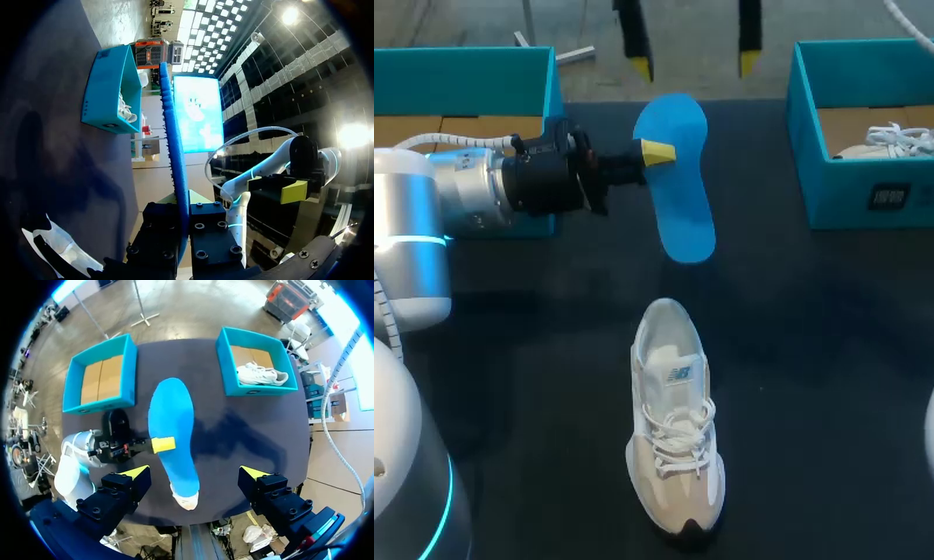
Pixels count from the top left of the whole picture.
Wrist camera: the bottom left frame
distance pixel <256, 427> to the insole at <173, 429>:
47 centimeters.
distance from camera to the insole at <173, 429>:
22 centimeters.
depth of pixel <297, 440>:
59 centimeters.
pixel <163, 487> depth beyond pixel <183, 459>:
26 centimeters.
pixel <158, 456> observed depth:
49 centimeters.
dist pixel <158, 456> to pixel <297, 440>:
82 centimeters.
